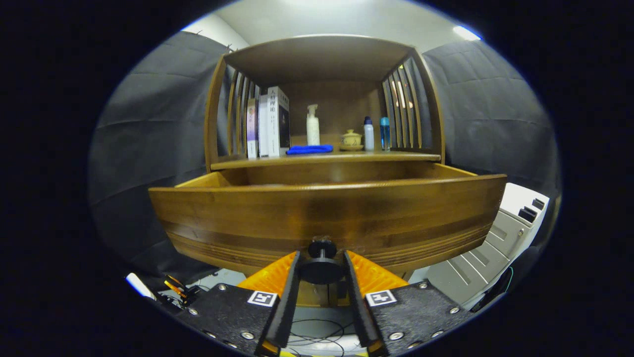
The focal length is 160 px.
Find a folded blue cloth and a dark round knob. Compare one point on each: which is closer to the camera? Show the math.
Folded blue cloth: pixel (309, 149), depth ~ 48.5 cm
Dark round knob: pixel (322, 263), depth ~ 11.1 cm
Compare the depths: 11.1 < 48.5
Answer: dark round knob
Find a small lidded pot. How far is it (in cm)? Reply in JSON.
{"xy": [350, 141], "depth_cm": 51.0}
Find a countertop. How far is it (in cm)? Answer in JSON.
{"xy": [396, 156], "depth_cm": 29.1}
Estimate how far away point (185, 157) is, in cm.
66.7
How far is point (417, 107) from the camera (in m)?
0.34
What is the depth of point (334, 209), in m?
0.14
